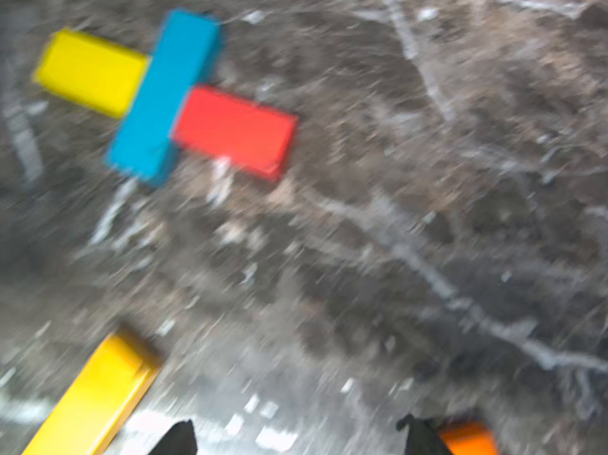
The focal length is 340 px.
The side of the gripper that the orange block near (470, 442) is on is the right.
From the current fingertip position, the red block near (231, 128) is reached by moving 3.5 centimetres left, 6.0 centimetres up and 12.2 centimetres forward.
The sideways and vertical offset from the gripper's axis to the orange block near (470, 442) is 7.8 centimetres right and 5.2 centimetres down.
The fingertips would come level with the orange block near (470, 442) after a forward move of 3.6 centimetres.
